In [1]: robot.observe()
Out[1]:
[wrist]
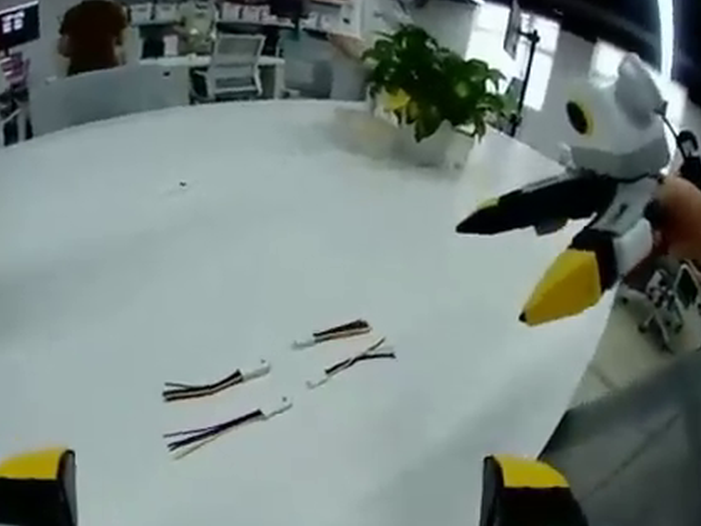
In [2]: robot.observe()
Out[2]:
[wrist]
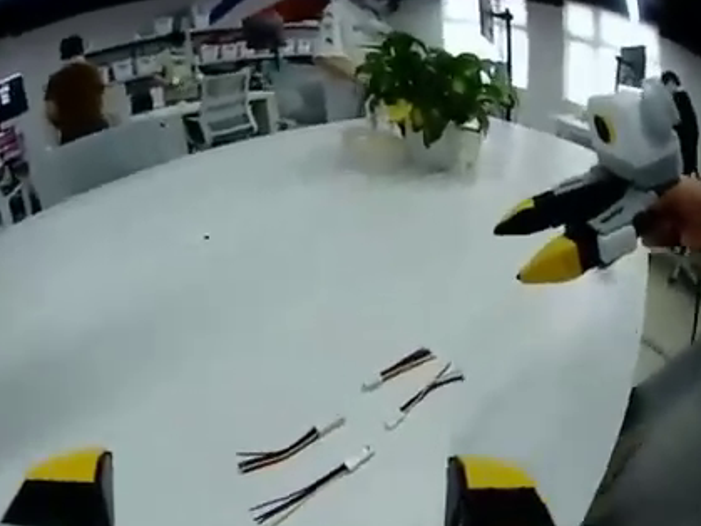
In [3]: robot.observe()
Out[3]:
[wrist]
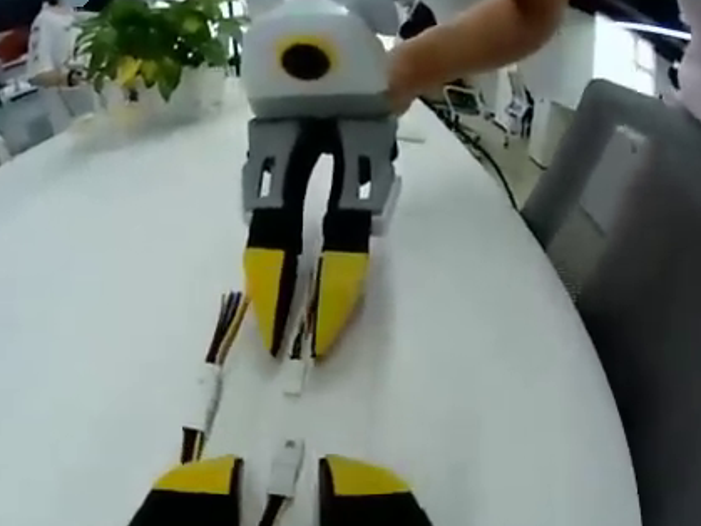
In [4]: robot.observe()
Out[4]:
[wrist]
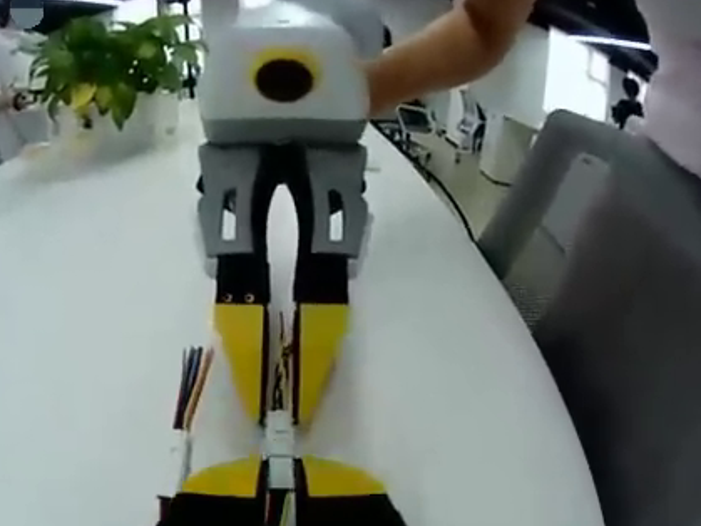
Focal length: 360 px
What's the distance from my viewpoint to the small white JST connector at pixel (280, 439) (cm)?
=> 11.7
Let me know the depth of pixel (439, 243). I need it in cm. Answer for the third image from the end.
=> 51.7
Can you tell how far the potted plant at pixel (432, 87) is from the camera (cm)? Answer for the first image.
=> 70.0
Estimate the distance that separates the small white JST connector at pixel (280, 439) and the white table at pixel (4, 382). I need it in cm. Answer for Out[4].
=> 19.4
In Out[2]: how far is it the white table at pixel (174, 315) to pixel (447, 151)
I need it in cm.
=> 66.7
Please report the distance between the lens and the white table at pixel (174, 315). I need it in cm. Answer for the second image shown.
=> 36.7
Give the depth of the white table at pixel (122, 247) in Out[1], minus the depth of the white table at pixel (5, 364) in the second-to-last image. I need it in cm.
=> 22.8
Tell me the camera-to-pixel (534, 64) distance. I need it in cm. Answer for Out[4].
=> 372.8
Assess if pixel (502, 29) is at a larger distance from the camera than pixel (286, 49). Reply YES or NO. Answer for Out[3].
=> YES.
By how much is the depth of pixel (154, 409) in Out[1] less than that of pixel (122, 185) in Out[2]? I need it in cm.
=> 59.5
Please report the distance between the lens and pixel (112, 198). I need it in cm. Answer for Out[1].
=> 44.8
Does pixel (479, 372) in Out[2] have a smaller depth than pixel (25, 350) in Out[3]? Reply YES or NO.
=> NO.
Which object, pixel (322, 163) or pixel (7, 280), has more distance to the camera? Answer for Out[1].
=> pixel (322, 163)
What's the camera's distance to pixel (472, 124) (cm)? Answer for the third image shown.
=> 446.7
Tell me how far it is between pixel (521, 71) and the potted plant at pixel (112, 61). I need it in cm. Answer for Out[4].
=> 484.3
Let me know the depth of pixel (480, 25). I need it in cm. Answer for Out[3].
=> 25.2
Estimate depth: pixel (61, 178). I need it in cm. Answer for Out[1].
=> 47.7
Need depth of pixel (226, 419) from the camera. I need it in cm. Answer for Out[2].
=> 25.8
